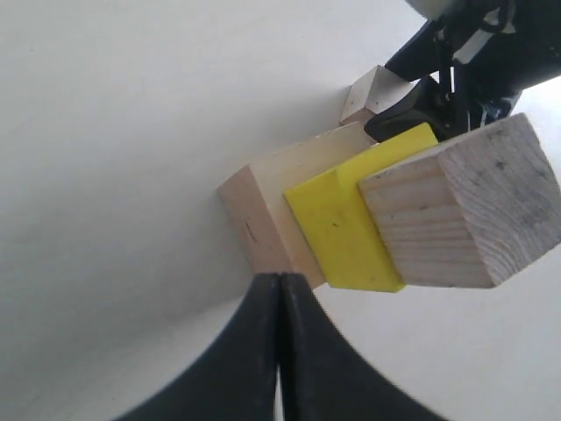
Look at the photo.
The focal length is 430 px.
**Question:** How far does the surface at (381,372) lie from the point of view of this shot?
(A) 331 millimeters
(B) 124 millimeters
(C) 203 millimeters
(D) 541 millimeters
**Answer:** (A) 331 millimeters

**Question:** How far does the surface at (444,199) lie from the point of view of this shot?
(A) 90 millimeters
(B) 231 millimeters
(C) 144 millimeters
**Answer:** (C) 144 millimeters

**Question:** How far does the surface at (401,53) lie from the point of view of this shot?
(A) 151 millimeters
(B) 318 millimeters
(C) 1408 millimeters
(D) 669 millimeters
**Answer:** (B) 318 millimeters

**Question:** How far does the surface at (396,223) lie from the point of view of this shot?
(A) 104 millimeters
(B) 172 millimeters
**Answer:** (B) 172 millimeters

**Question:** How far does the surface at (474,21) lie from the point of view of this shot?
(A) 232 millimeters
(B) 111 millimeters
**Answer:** (A) 232 millimeters

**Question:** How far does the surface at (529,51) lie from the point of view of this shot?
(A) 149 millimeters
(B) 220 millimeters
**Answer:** (B) 220 millimeters

